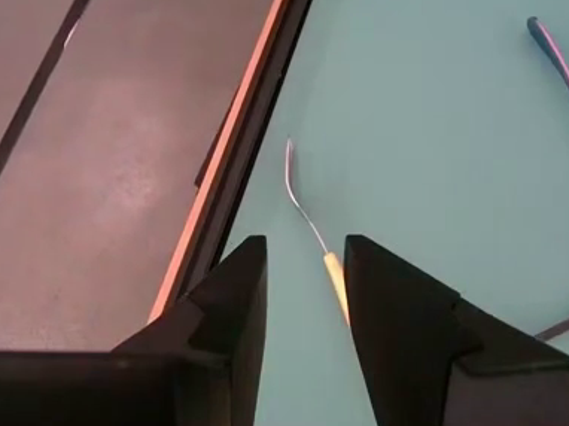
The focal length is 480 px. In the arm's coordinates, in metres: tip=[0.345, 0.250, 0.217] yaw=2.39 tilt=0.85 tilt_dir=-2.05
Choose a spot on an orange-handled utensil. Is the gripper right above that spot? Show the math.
Orange-handled utensil: at (332, 276)
Spot straight below the gripper: (381, 351)
Gap right in the image ≈ -0.025 m
Gap up in the image ≈ 0.045 m
Image right, in the arm's axes = (cos(yaw), sin(yaw)) = (cos(2.39), sin(2.39)) = (-0.731, 0.683)
Image up, in the arm's axes = (-sin(yaw), cos(yaw)) = (-0.683, -0.731)
Move = gap right × image right + gap up × image up = -0.025 × (-0.731, 0.683) + 0.045 × (-0.683, -0.731) = (-0.012, -0.050) m
Goal = tip + move = (0.345, 0.250) + (-0.012, -0.050) = (0.333, 0.200) m
Distance to move = √((-0.012)² + (-0.050)²) = 0.051 m
Lined up (within 0.02 m)? 0.051 ≥ 0.02, so no
